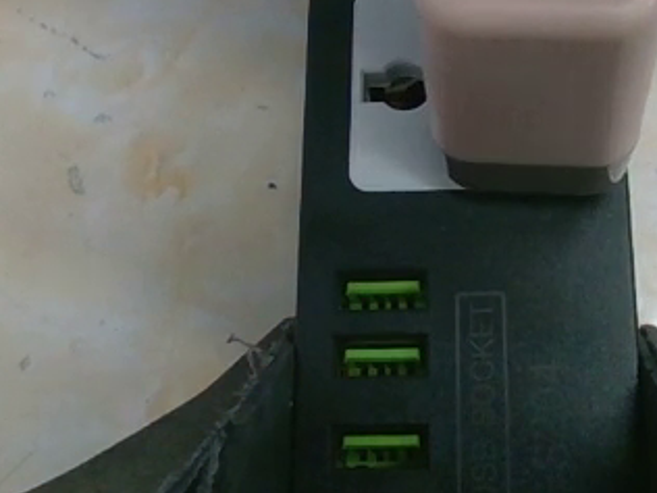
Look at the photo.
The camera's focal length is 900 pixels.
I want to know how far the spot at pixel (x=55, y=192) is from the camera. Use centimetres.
That's 17.6 cm.
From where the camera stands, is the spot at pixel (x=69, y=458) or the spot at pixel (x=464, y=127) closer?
The spot at pixel (x=464, y=127) is closer.
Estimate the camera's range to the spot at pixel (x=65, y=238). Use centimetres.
It's roughly 17.3 cm from the lens.
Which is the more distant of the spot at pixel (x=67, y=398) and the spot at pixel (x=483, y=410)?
That would be the spot at pixel (x=67, y=398).
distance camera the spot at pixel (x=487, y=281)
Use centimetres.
Looks like 12.6 cm.
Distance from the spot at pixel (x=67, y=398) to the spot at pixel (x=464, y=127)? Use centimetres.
About 9.3 cm.
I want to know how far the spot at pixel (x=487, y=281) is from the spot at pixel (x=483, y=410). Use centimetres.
approx 1.8 cm
